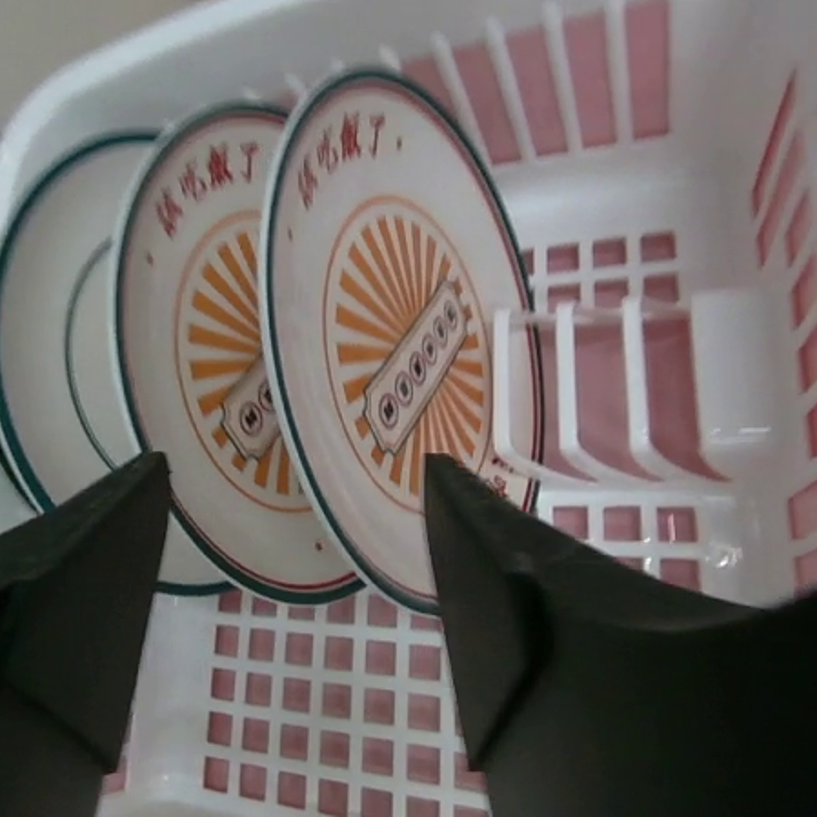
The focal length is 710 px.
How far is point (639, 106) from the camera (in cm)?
27.9
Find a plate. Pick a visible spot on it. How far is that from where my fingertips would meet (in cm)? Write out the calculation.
Where the fingertips would meet: at (290, 468), depth ≈ 14.9 cm
Plate: at (392, 261), depth ≈ 23.7 cm
Forward = object depth − fingertip depth = 23.7 − 14.9 = 8.8 cm
Right of the fingertips ≈ 3.0 cm
Down from the fingertips ≈ -5.9 cm
Distance = √(forward² + right² + down²) = √(8.8² + 3.0² + (-5.9)²) = 11.0 cm
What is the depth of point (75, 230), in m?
0.248
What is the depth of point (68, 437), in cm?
23.3
